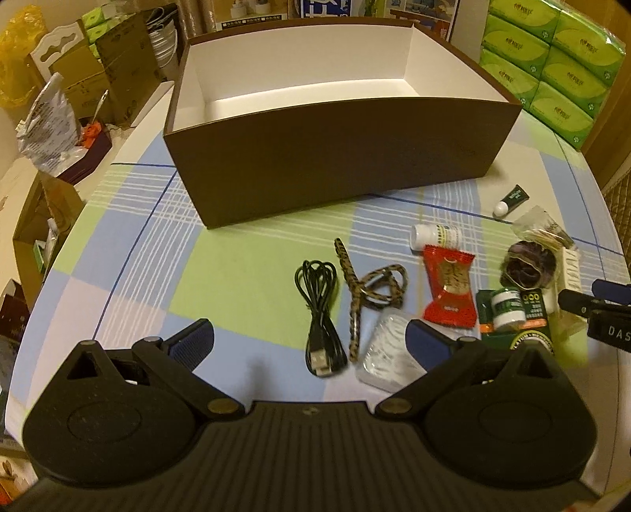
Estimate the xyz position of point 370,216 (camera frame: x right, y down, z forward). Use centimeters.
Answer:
(6.1, -3.4, 29.0)

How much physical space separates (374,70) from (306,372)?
447mm

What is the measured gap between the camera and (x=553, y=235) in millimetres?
249

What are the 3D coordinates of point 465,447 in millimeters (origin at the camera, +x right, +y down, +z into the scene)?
(31, 39, 42)

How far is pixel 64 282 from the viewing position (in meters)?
0.244

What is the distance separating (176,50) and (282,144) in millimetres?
1503

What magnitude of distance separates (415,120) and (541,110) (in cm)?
41.9

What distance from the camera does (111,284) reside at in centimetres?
24.6

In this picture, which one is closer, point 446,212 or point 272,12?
point 446,212

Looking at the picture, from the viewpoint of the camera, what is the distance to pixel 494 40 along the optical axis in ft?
1.175

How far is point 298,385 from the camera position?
0.676ft

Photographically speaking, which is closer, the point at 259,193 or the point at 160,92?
the point at 259,193

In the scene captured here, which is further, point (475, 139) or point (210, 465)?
point (475, 139)

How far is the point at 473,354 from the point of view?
0.081 m

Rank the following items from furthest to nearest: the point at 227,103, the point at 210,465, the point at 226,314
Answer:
1. the point at 227,103
2. the point at 226,314
3. the point at 210,465

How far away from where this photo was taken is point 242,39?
1.040 ft

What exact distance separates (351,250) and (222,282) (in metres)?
0.120

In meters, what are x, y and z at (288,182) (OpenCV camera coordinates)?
(-0.019, -0.059, 0.253)

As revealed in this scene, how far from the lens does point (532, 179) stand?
1.053ft

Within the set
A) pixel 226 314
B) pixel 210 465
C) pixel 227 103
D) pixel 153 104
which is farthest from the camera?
pixel 153 104

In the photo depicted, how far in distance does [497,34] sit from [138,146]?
2.103 ft

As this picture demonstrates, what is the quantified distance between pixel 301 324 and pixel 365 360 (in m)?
0.062

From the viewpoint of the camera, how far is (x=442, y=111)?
0.702ft
